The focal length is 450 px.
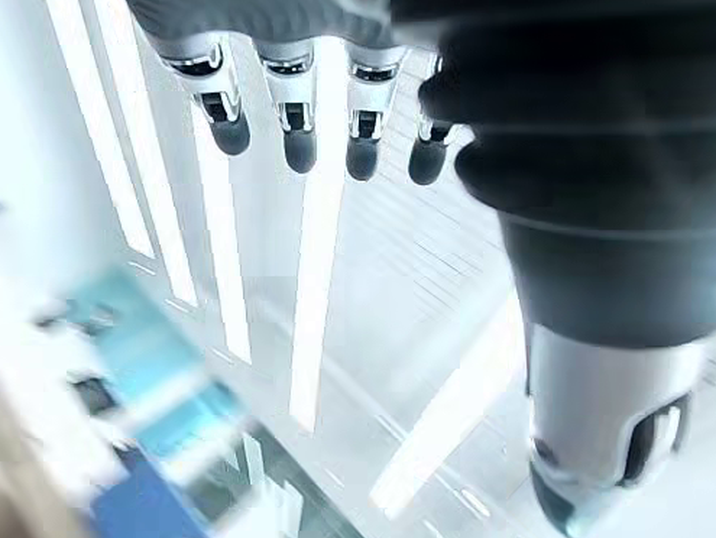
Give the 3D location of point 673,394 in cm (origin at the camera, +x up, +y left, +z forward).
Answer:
(-1.9, -4.9, 7.3)

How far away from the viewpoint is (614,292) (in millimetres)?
64

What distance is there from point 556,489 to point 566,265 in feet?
0.21

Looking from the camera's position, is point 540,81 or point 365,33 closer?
point 540,81

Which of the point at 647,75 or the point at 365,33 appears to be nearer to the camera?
the point at 647,75

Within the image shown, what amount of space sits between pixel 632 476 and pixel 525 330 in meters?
0.04

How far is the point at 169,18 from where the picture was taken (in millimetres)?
85

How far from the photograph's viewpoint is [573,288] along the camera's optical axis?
67mm

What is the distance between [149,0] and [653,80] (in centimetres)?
7.9

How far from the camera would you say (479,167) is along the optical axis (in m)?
0.07

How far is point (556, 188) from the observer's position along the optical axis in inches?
2.33

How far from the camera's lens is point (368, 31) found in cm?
9.1

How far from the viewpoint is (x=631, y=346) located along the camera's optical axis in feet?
0.23

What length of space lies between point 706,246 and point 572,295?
0.054ft

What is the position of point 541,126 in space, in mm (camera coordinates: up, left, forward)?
(17, -22, 57)

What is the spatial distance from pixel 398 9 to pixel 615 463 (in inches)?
3.36

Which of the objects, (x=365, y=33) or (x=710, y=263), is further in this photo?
(x=365, y=33)

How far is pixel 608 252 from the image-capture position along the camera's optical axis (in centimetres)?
6.2

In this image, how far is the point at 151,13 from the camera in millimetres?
84

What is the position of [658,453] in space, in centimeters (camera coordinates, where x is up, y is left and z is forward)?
(-3.2, -5.2, 8.2)
